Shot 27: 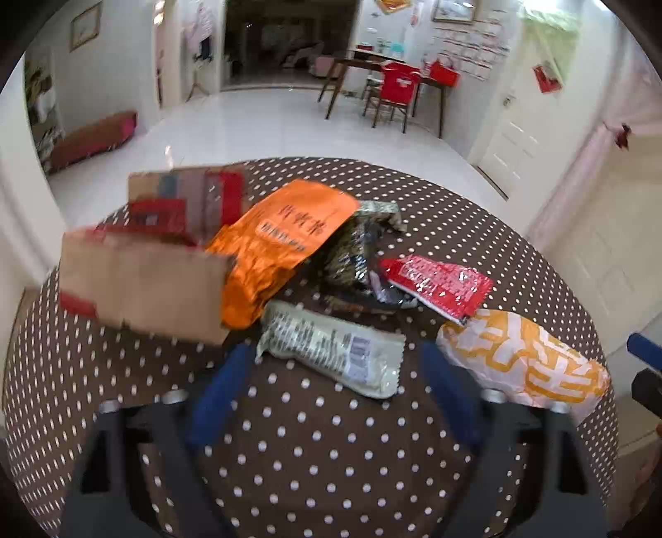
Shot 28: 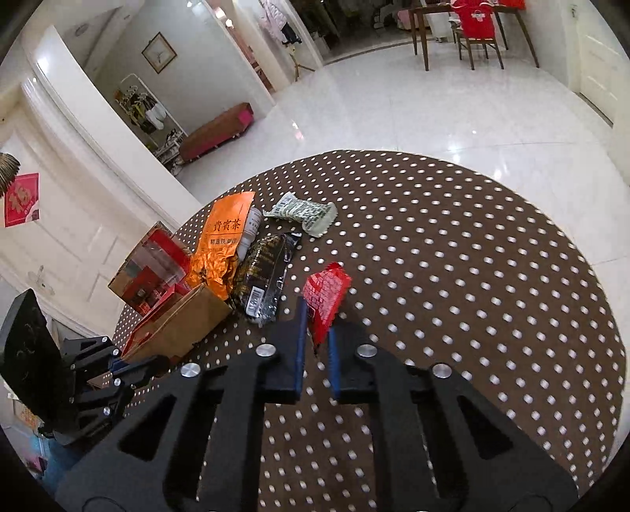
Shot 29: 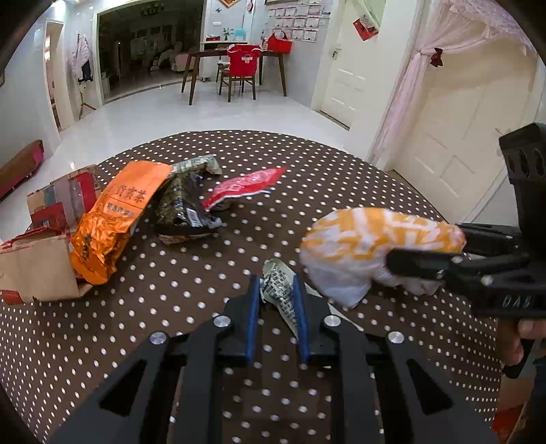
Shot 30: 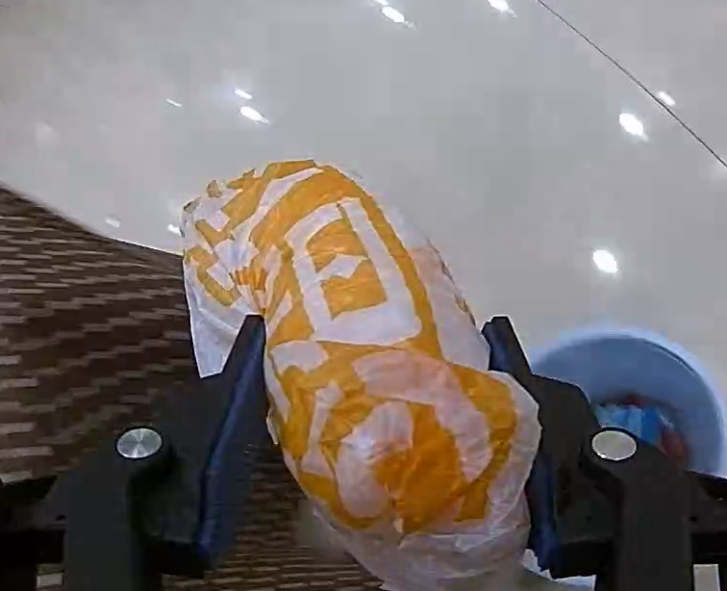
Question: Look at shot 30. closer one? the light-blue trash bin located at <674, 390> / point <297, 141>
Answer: the light-blue trash bin located at <674, 390>

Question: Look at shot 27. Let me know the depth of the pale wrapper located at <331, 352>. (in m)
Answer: 0.12 meters

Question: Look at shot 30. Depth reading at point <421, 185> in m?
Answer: 1.01 meters

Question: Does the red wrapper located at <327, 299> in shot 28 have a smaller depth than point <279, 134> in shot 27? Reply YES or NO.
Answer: YES

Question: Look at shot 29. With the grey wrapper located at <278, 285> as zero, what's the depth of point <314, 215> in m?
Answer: 0.05 meters

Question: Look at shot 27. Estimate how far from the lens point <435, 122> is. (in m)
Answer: 2.59 meters

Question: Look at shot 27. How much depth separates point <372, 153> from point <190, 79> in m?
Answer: 0.61 meters

